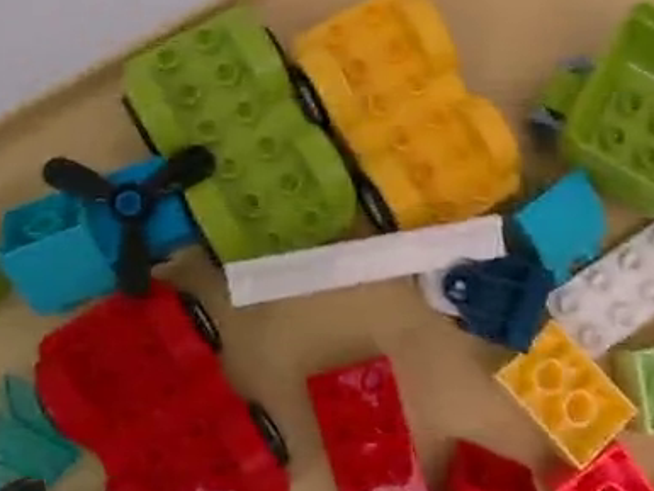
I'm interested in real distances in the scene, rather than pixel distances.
A straight line from the point at (x=77, y=85) to the point at (x=600, y=437) would be 24.3 cm long.
The point at (x=12, y=269) sits 23.7 cm from the camera.
From the lens, the point at (x=123, y=104) is about 26.3 cm away.
The point at (x=600, y=437) has a depth from the camera of 23.8 cm.
The scene depth at the point at (x=129, y=201) is 24.4 cm.
